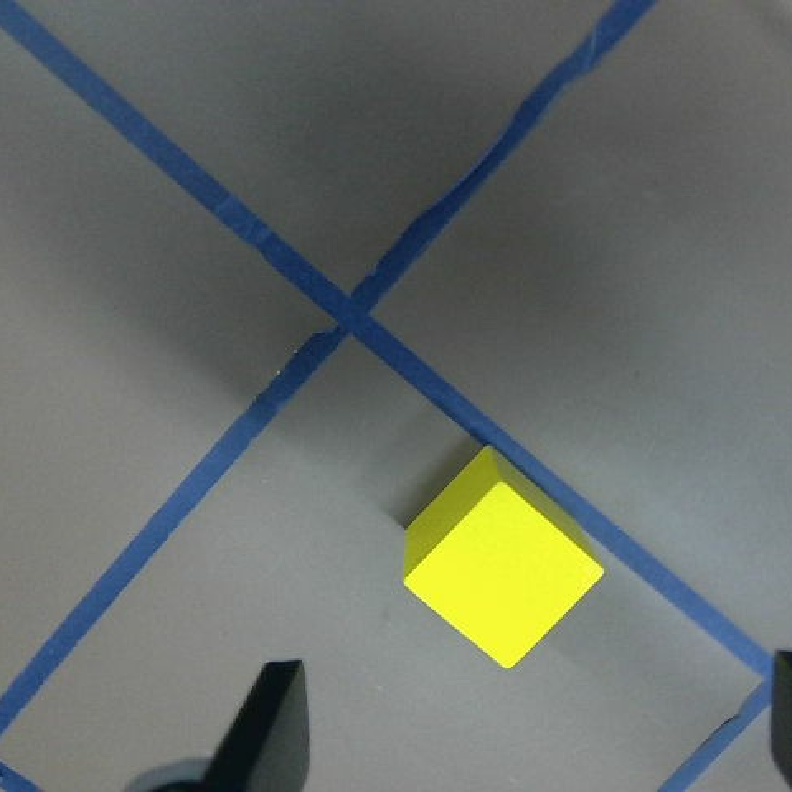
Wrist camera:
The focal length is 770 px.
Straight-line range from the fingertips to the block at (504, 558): 0.092 meters.
